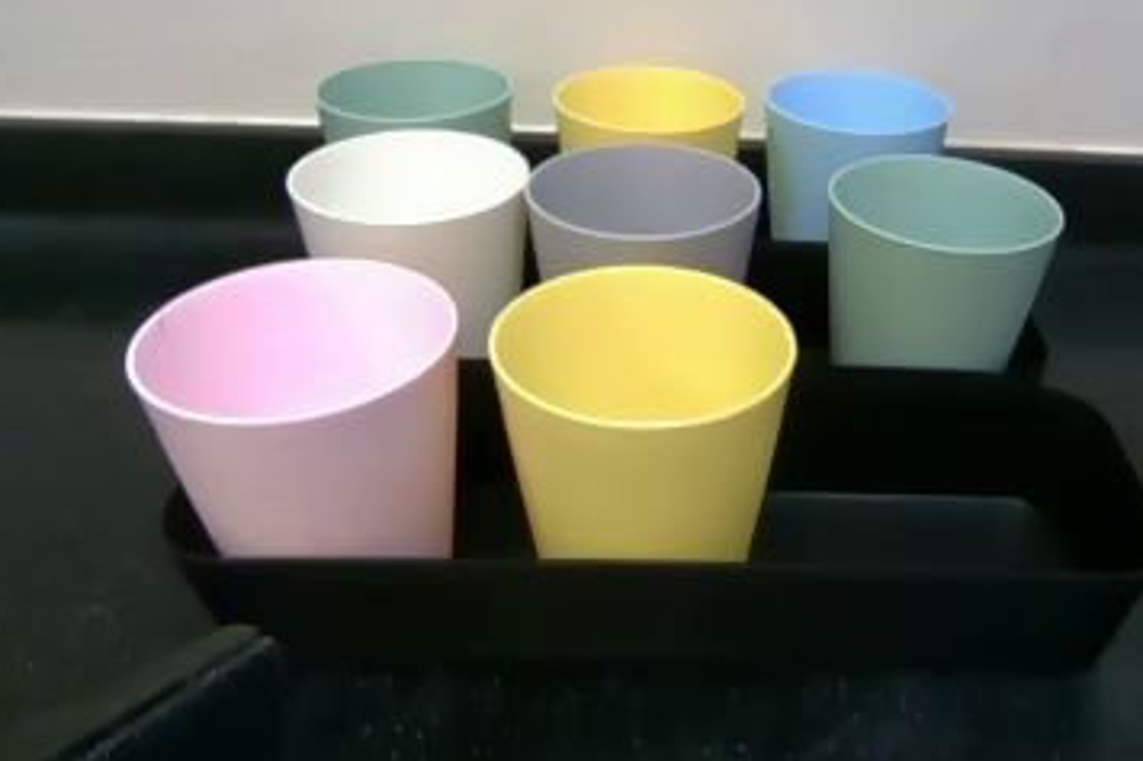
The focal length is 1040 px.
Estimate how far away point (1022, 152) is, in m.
0.487
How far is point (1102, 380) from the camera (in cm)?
41.5
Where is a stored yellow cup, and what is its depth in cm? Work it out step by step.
Position in the image: (640, 354)
Edges: (639, 555), (645, 266)
Apparent size = √((645 - 639)² + (555 - 266)²) = 289 px
True size ≈ 7.9 cm
Depth = focal length × true size / apparent size = 1040 × 7.9 / 289 = 28.4 cm
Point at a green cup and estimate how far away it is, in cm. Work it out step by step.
Position in the image: (926, 252)
Edges: (830, 258), (1048, 266)
Apparent size = √((1048 - 830)² + (266 - 258)²) = 218 px
True size ≈ 6.8 cm
Depth = focal length × true size / apparent size = 1040 × 6.8 / 218 = 32.4 cm
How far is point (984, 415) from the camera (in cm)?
33.0
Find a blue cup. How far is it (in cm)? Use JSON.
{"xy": [890, 104], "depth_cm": 43.5}
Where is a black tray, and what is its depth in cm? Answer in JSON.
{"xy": [961, 531], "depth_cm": 33.5}
